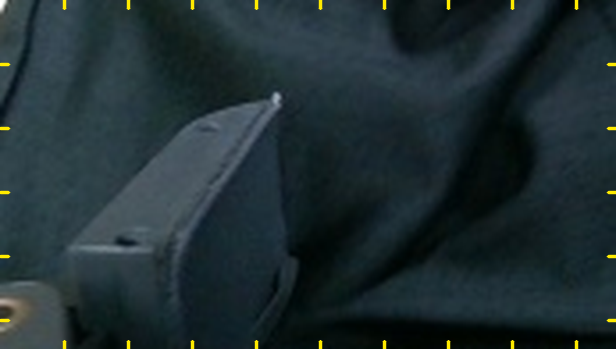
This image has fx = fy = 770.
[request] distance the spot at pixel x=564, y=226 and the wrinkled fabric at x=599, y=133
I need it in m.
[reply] Approximately 0.014m.
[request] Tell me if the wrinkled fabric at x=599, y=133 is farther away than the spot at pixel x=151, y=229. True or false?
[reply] True.
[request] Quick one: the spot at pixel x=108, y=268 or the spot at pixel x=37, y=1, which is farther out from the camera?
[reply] The spot at pixel x=37, y=1.
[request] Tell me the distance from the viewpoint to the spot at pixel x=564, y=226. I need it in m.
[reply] Approximately 0.097m.
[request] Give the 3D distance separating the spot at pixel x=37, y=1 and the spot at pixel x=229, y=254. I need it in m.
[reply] Approximately 0.094m.
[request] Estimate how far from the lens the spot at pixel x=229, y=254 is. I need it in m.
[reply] Approximately 0.083m.
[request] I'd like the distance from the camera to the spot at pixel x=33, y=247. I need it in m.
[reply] Approximately 0.122m.
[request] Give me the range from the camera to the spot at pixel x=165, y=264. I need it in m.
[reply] Approximately 0.071m.
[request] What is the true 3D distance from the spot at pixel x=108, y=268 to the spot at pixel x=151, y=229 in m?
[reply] Approximately 0.005m.
